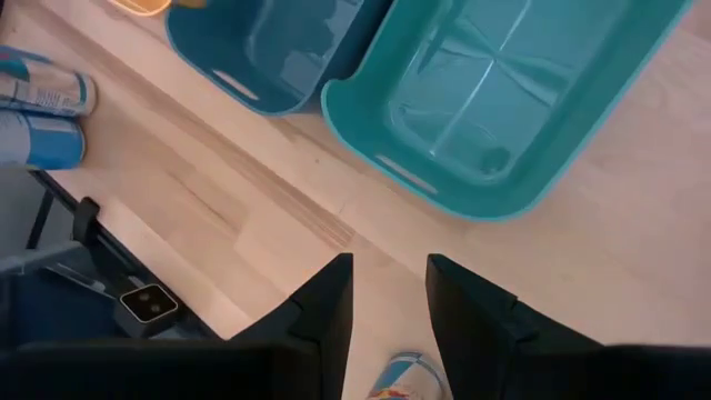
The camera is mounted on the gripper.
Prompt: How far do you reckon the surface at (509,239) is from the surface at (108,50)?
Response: Around 46.6 cm

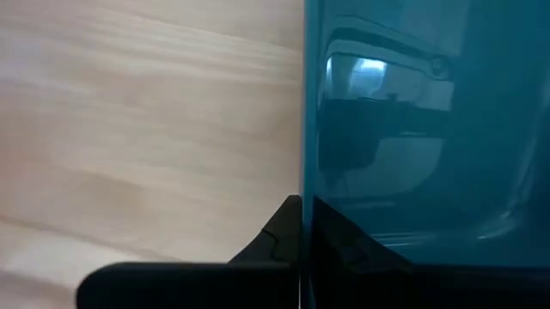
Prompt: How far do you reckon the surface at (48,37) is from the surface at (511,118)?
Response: Around 23.3 cm

